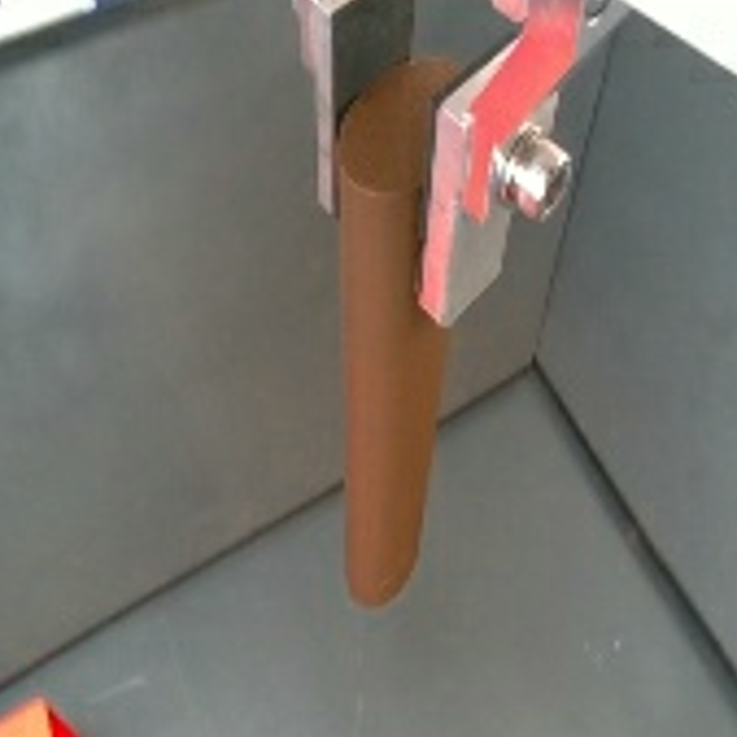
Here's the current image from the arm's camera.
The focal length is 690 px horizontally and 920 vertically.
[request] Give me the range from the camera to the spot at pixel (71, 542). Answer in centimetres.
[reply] 34 cm
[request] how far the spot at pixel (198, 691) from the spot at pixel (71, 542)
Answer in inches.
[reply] 3 in
